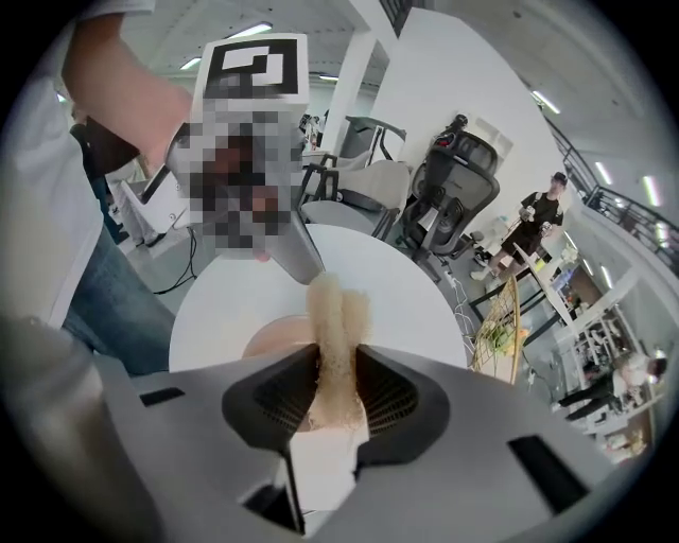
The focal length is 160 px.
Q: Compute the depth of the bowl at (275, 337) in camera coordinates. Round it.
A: ~17 centimetres.
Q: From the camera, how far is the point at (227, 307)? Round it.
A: ~20 centimetres.
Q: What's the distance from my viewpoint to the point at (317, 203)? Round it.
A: ~95 centimetres.
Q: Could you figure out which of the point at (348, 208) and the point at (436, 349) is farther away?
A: The point at (348, 208).
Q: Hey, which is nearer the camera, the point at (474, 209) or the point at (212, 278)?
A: The point at (212, 278).
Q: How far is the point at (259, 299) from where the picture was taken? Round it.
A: ~22 centimetres.
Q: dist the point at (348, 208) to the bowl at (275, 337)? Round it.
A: ~96 centimetres.
